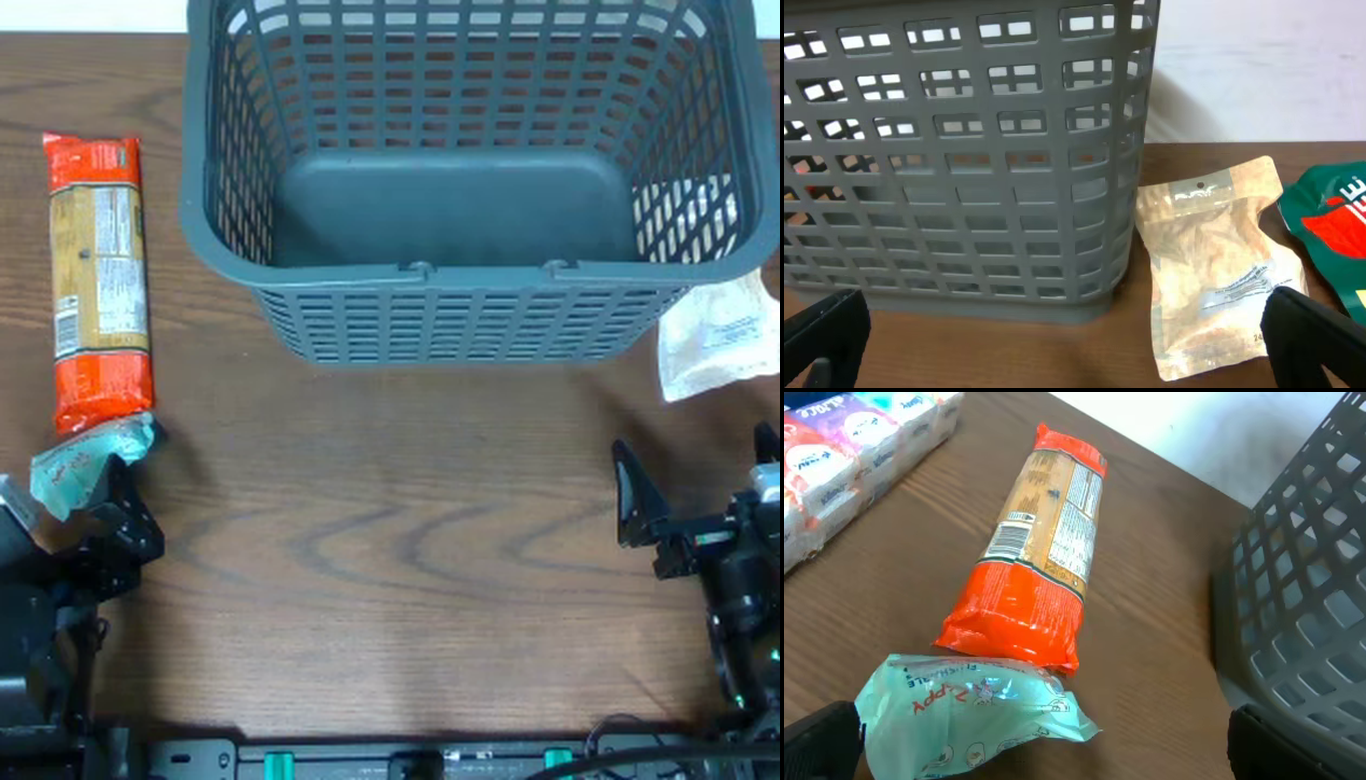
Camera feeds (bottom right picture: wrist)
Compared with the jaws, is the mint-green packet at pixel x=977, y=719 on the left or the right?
Left

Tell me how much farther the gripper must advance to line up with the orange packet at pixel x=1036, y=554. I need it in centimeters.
19.3 centimeters

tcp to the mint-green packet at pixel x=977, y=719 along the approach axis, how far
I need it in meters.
0.065 meters

